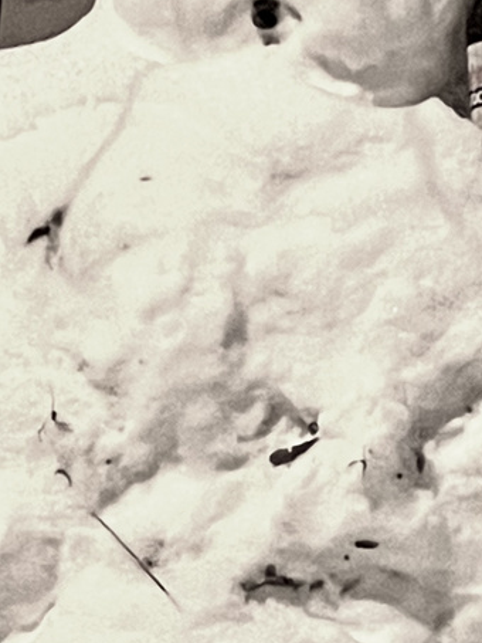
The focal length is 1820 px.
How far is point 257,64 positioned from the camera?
82.4 inches

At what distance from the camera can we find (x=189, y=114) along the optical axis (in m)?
2.08

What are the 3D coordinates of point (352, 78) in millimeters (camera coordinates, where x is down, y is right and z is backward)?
(-283, 130, -2118)

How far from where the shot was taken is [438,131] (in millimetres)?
2069

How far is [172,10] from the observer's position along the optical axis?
84.9 inches

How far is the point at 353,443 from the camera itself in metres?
1.96

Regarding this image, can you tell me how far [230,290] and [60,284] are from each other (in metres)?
0.22

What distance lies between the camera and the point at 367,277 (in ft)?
6.55

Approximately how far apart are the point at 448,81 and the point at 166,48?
34 centimetres

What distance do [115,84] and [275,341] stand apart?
0.39 m

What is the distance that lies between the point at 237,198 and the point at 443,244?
235 millimetres

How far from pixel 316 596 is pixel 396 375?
0.26 m

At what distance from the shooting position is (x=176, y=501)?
2016 mm

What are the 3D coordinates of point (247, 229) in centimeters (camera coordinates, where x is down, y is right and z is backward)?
(-10, 1, -203)

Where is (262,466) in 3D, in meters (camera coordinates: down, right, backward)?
(0.16, 0.02, -2.01)

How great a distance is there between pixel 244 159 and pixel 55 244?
0.25 m

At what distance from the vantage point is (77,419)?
2.04 m

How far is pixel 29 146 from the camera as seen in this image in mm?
2166
